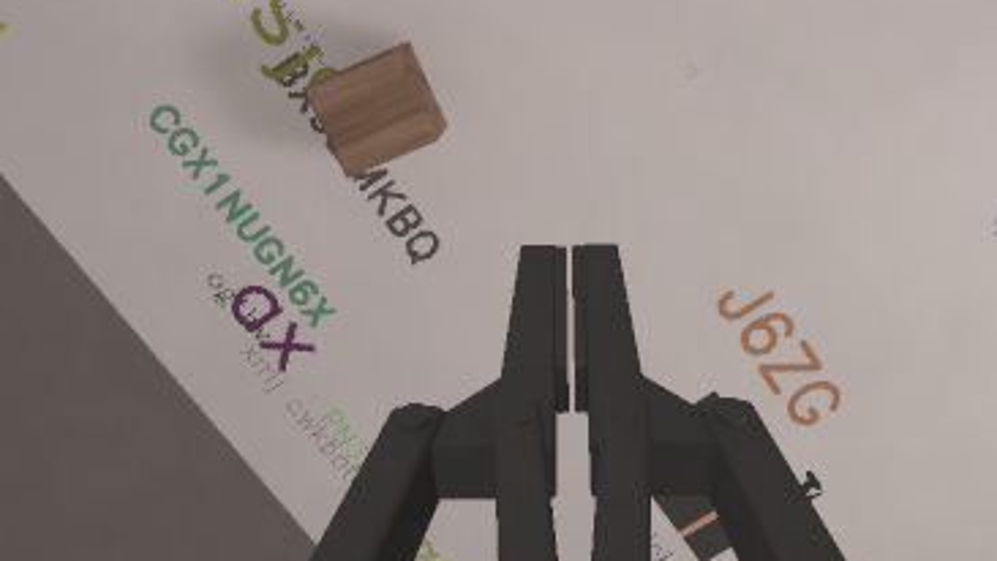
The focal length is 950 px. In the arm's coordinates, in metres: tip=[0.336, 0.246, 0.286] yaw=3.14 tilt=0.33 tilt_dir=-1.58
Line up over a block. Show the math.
Block: at (377, 110)
Where the gripper would land: (565, 94)
Offset right in the image ≈ -0.073 m
Offset up in the image ≈ 0.001 m
Image right, in the arm's axes = (cos(yaw), sin(yaw)) = (cos(3.14), sin(3.14)) = (-1.000, 0.002)
Image up, in the arm's axes = (-sin(yaw), cos(yaw)) = (-0.002, -1.000)
Move = offset right · image right + offset up · image up = -0.073 · (-1.000, 0.002) + 0.001 · (-0.002, -1.000) = (0.073, -0.001) m
New position = tip + move = (0.336, 0.246) + (0.073, -0.001) = (0.409, 0.245) m
Distance to move = √(0.073² + (-0.001)²) = 0.073 m
Lined up before the move (within 0.02 m)? 0.073 ≥ 0.02, so no
